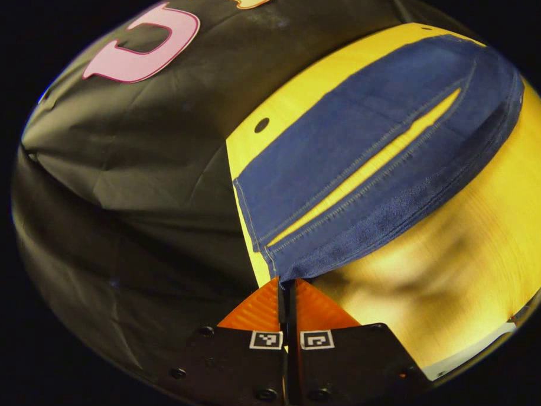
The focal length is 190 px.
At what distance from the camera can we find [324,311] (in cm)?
8.8

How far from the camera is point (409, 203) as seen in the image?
12.8 cm

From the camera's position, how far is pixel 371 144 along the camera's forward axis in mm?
182

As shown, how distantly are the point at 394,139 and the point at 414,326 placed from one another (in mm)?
215

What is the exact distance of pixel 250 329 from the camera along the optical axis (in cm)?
7.4

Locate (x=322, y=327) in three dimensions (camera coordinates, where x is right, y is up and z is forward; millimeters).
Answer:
(24, -71, 73)

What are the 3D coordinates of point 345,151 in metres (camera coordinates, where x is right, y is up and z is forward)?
(0.089, 0.071, 0.208)

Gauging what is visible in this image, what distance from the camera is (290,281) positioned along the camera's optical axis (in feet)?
0.432

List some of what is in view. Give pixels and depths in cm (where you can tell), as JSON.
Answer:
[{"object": "desk", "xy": [479, 253]}, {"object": "jeans", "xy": [372, 165], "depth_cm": 17.5}]

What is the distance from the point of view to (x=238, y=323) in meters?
0.079

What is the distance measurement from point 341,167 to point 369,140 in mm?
51

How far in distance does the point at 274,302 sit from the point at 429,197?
0.151 metres

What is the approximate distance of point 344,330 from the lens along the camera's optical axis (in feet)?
0.203

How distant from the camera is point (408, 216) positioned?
0.127 metres

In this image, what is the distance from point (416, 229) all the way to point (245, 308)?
0.154 metres

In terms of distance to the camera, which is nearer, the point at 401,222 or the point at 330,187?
the point at 401,222
